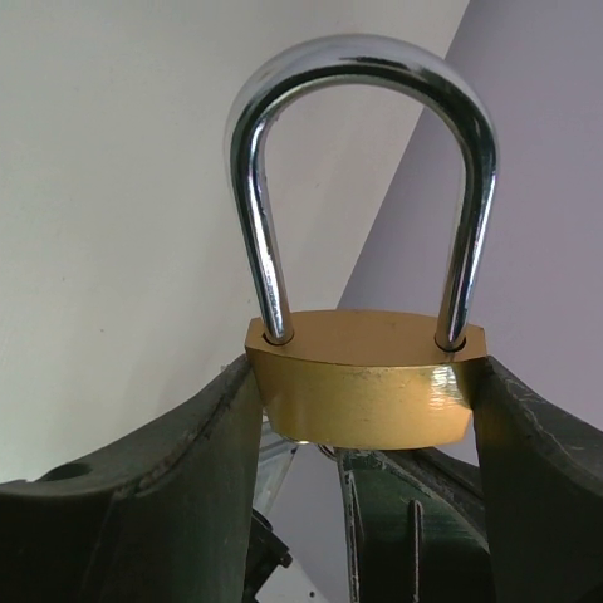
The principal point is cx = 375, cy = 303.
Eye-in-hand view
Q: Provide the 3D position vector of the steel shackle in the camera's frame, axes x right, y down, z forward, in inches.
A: (0.0, -1.5, 3.5)
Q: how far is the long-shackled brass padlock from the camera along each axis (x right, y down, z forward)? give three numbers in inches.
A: (-0.1, 0.6, 4.8)
